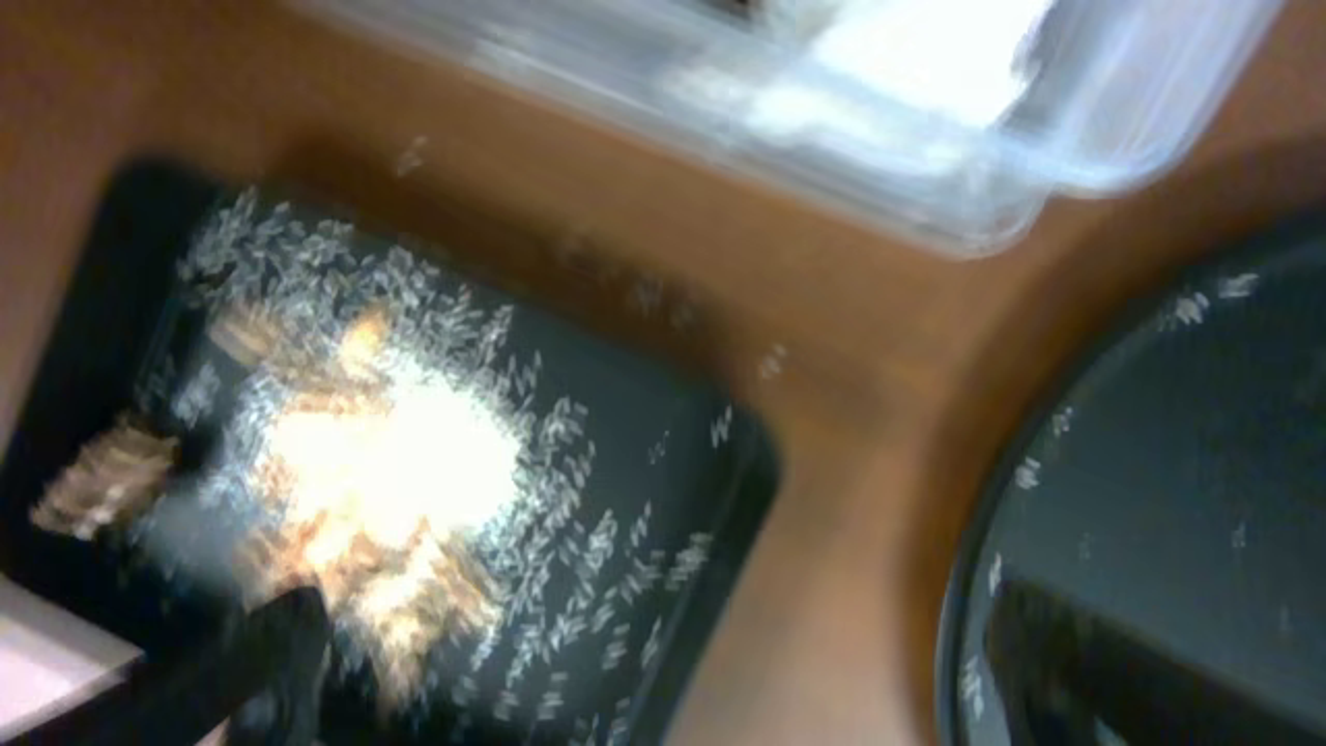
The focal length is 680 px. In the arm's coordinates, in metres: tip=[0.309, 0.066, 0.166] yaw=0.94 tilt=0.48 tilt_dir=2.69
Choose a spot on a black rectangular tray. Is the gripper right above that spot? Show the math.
Black rectangular tray: at (684, 452)
Going straight down, the gripper lands at: (702, 468)
Error right in the picture ≈ -0.008 m
Error up in the picture ≈ 0.005 m
Picture right, in the arm's axes = (cos(yaw), sin(yaw)) = (cos(0.94), sin(0.94)) = (0.590, 0.808)
Picture up, in the arm's axes = (-sin(yaw), cos(yaw)) = (-0.808, 0.590)
Move = error right × picture right + error up × picture up = -0.008 × (0.590, 0.808) + 0.005 × (-0.808, 0.590) = (-0.009, -0.004) m
Goal = tip + move = (0.309, 0.066) + (-0.009, -0.004) = (0.300, 0.062) m
Distance to move = √((-0.009)² + (-0.004)²) = 0.010 m
Lined up (within 0.02 m)? 0.010 < 0.02, so yes
